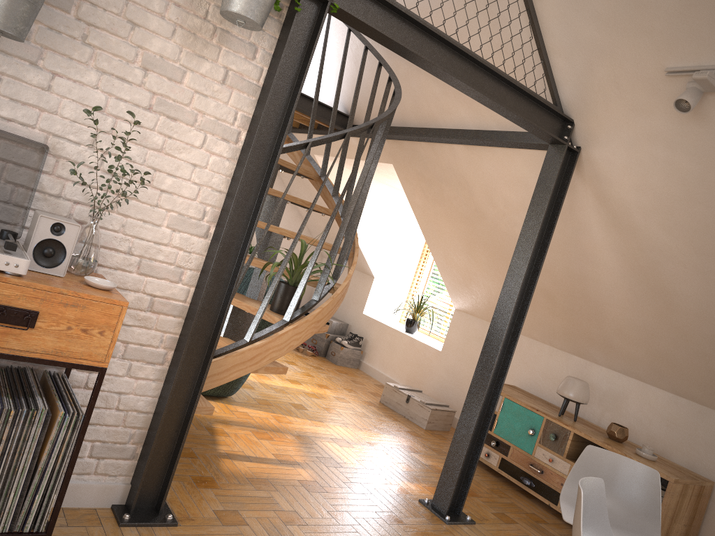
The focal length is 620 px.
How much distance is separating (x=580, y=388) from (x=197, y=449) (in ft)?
9.24

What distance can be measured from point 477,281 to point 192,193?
3.65 metres

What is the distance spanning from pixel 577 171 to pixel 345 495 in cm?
243

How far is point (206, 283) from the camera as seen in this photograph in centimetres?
260

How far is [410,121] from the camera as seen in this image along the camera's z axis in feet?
16.5

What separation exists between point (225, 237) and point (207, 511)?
1.28 meters

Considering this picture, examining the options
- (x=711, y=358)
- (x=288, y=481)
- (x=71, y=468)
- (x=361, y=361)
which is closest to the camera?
(x=71, y=468)

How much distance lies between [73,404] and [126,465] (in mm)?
623

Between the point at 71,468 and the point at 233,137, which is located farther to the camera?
the point at 233,137

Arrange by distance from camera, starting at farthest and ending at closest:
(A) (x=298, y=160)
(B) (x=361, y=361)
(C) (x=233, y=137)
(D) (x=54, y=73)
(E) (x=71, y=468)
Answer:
(B) (x=361, y=361)
(A) (x=298, y=160)
(C) (x=233, y=137)
(D) (x=54, y=73)
(E) (x=71, y=468)

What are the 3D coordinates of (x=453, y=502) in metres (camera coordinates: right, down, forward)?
(0.59, 1.60, 3.80)

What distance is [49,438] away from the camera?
203 cm

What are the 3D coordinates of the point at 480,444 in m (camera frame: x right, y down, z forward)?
(0.75, 1.24, 3.78)

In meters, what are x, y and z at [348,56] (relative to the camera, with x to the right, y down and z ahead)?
(-0.07, -1.54, 5.14)

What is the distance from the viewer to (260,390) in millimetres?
5103

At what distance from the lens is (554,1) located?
10.9 ft

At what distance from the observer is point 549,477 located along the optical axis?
4.45 meters

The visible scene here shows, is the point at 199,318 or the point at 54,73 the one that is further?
the point at 199,318

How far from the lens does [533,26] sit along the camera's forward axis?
347 centimetres

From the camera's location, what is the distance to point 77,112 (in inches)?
90.4

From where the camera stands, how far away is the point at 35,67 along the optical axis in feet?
7.22

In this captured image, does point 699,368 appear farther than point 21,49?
Yes

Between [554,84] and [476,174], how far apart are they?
4.00ft
